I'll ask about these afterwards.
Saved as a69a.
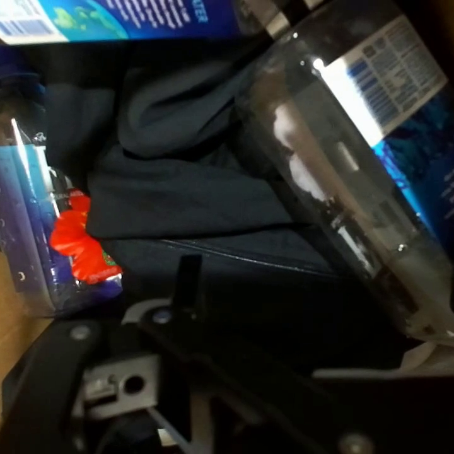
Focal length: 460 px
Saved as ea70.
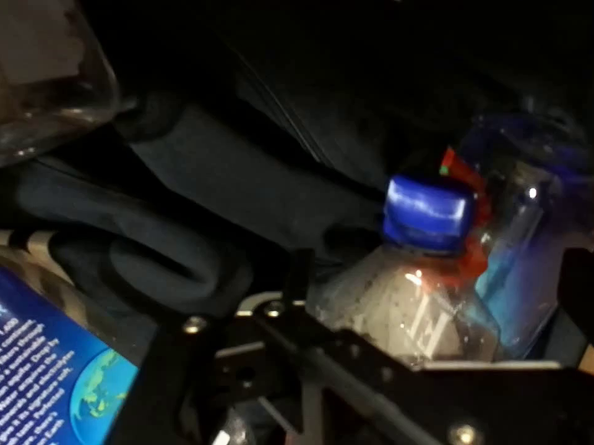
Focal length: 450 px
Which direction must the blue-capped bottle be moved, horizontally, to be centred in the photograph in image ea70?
Left
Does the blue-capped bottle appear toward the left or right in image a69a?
Left
